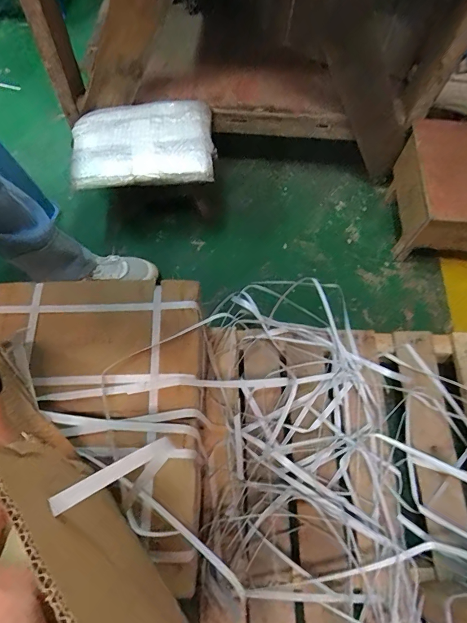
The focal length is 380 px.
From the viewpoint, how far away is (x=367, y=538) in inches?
25.21

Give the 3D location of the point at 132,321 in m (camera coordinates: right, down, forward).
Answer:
(-0.153, 0.016, 0.574)

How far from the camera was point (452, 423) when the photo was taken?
71.2cm

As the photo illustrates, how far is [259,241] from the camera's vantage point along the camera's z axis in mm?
1053

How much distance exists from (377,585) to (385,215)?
2.789ft

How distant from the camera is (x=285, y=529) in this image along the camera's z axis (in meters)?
0.65

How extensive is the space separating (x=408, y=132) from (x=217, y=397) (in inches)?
29.26

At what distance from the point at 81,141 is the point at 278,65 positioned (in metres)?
0.59

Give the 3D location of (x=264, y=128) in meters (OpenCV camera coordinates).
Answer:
(0.078, -0.453, 0.947)

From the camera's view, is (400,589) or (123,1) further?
(123,1)

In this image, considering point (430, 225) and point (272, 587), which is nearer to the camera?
point (272, 587)

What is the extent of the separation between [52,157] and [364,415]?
57.25 inches

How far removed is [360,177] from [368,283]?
0.32 m

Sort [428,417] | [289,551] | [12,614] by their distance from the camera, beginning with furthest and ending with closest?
[428,417] → [289,551] → [12,614]

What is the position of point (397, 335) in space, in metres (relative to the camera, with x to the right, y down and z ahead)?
(0.339, 0.050, 0.788)

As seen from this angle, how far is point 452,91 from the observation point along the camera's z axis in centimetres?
103.3

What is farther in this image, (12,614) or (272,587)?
(272,587)

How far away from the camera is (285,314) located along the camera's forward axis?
829 millimetres

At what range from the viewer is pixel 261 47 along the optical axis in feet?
3.56

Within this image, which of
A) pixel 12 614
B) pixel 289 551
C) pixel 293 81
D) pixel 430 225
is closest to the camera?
pixel 12 614

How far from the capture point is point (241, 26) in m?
1.10

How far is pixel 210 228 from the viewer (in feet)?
3.40

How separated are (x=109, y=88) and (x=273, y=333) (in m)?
0.64
